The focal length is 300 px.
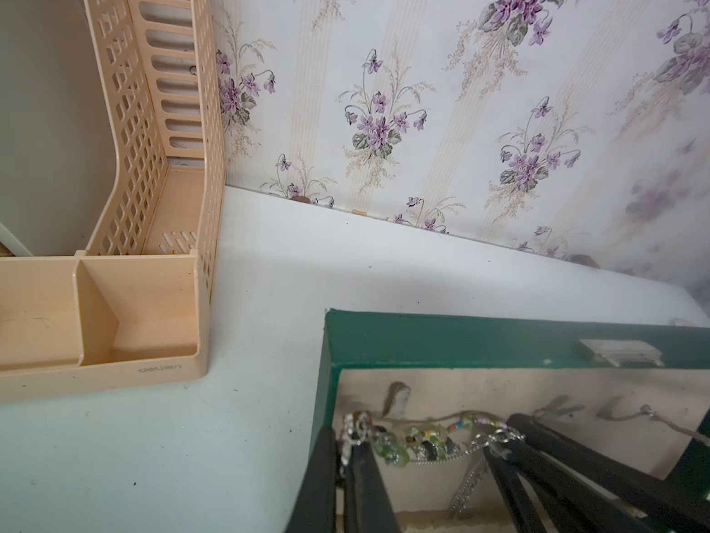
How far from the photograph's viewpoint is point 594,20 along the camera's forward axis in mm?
356

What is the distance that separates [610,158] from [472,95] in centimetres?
23.1

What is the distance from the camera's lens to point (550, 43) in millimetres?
371

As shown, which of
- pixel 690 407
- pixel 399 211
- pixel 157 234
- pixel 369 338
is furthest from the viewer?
pixel 399 211

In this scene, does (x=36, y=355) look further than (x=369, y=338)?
Yes

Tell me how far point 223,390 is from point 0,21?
31.0cm

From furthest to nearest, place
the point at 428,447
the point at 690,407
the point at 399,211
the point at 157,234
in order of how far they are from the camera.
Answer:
the point at 399,211, the point at 157,234, the point at 690,407, the point at 428,447

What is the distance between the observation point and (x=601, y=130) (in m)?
0.43

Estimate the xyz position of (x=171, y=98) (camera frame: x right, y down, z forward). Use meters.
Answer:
(-0.240, -0.205, 0.387)

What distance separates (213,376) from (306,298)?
0.13 meters

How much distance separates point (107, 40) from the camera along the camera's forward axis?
10.56 inches

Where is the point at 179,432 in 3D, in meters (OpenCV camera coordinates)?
(-0.147, 0.130, 0.251)

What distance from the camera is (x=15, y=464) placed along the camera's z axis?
21.4 cm

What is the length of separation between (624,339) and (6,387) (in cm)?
38.8

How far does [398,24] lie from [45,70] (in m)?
0.35

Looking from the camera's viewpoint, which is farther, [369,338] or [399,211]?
[399,211]

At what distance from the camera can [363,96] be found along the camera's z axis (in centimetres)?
41.5

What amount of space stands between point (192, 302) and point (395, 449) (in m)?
0.24

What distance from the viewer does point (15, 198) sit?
0.21m

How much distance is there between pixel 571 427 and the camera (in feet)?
0.53

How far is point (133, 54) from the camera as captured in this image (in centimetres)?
33.0

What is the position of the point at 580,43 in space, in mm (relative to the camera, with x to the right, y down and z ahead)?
(266, -247, 371)

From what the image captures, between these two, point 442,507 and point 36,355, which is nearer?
point 442,507
